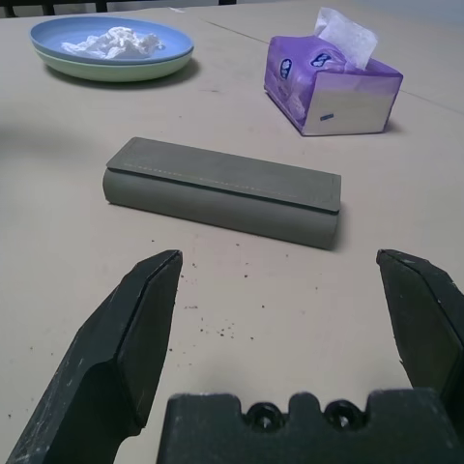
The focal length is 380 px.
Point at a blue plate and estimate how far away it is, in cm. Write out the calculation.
Pixel: (47, 34)
Edge pixels: (31, 37), (192, 43)
Span in pixels = √((192 - 31)² + (43 - 37)²) = 161 px
Real span ≈ 18.8 cm
Depth = focal length × real span / span in pixels = 380 × 18.8 / 161 = 44.4 cm
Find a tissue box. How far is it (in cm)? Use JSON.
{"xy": [327, 97], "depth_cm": 35.3}
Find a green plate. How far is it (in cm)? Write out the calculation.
Pixel: (103, 72)
Edge pixels: (48, 66), (183, 66)
Span in pixels = 183 - 48 = 135 px
Real span ≈ 14.9 cm
Depth = focal length × real span / span in pixels = 380 × 14.9 / 135 = 41.9 cm
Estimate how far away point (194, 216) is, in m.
0.25
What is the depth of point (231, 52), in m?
0.58
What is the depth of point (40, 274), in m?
0.20
